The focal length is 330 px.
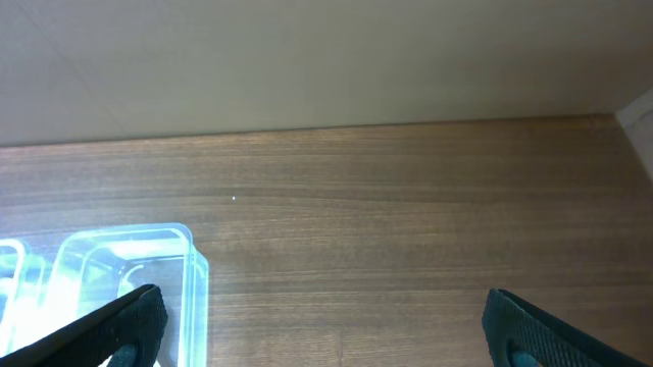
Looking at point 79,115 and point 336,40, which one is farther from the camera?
point 79,115

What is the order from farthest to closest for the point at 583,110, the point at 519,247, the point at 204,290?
the point at 583,110, the point at 519,247, the point at 204,290

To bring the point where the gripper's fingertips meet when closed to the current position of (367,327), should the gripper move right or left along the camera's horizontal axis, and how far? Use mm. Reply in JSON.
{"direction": "right", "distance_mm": 53}

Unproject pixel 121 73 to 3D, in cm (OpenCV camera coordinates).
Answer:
(-23.4, -12.6, 38.1)

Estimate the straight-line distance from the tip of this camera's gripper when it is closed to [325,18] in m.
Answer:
0.31

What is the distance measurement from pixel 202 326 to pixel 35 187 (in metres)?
0.31

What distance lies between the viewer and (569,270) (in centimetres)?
42.9

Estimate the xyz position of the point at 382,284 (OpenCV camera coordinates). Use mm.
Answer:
(74, 129, 415)

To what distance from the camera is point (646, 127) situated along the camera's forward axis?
50.0 centimetres

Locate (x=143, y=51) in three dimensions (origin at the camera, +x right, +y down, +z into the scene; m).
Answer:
(-0.194, -0.141, 0.354)

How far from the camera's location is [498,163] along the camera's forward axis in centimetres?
49.5

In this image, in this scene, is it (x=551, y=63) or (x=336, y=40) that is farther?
(x=551, y=63)

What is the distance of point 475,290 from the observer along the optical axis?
1.362 feet

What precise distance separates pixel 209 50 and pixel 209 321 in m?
0.31

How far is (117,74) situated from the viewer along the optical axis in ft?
1.25

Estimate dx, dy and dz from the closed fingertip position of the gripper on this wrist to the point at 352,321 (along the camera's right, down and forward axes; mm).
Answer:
(35, 132, 300)

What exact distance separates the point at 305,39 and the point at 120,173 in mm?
325

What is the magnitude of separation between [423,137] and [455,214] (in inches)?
5.11

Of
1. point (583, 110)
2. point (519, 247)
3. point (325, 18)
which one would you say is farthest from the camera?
point (583, 110)

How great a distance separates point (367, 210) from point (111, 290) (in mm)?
338

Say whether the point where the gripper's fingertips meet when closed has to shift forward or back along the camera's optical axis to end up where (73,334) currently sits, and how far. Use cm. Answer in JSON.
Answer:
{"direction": "back", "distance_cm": 3.1}

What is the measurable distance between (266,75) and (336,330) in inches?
12.47

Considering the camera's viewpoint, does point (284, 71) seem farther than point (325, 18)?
Yes

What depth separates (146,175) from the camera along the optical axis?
469 mm

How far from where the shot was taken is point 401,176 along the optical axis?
18.92 inches

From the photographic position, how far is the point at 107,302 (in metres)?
0.40

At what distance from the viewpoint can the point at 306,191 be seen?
1.530 ft
